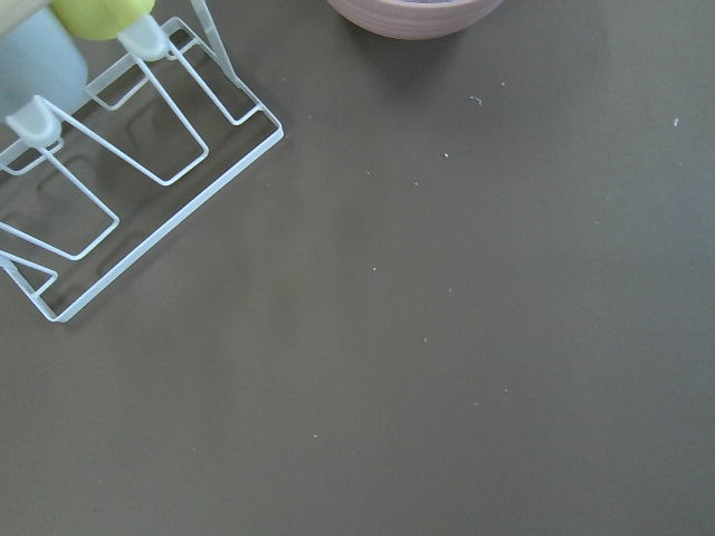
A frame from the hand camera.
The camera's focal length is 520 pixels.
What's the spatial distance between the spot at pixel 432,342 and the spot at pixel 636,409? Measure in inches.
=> 6.3 in
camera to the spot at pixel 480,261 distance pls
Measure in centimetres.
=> 40.7 cm
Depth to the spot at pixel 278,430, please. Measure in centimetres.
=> 38.4 cm
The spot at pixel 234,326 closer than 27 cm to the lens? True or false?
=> False
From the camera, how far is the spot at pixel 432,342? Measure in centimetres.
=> 39.6 cm
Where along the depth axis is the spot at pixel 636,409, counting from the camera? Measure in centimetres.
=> 39.1 cm
